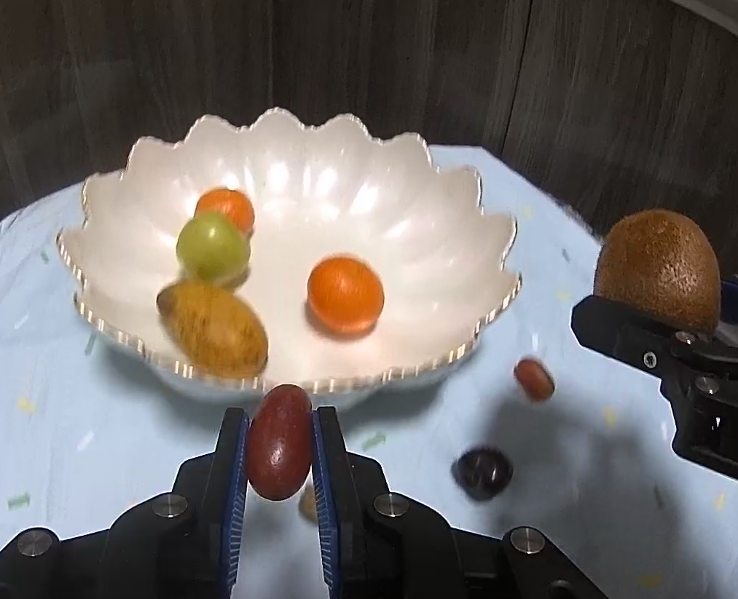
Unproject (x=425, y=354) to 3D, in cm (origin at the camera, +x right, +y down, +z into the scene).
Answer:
(3.2, 3.0, 24.5)

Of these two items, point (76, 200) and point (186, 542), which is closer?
point (186, 542)

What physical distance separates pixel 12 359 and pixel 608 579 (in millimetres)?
375

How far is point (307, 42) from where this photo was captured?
1.911 feet

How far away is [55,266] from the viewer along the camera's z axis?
0.918 feet

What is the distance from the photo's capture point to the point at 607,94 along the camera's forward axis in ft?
1.363

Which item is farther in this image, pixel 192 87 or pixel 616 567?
pixel 192 87

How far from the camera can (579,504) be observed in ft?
0.697

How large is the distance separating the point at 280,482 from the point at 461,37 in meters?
0.534

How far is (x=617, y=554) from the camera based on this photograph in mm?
190

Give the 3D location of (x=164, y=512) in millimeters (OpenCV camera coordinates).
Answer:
(-34, 37, 65)

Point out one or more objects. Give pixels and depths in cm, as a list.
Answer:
- yellow-brown fruit [213,327]: 21.0 cm
- dark plum [483,473]: 20.3 cm
- green fruit [213,247]: 25.8 cm
- small red fruit [534,378]: 26.2 cm
- white scalloped bowl [430,191]: 34.1 cm
- dark red oval fruit [279,451]: 10.5 cm

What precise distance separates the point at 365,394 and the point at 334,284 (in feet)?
0.269

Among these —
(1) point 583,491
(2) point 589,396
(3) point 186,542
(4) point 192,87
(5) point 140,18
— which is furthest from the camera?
(4) point 192,87

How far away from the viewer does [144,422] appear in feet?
0.693

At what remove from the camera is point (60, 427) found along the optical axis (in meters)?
0.194

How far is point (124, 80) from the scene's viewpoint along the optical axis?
43.3 centimetres

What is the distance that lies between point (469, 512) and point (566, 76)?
0.457 metres
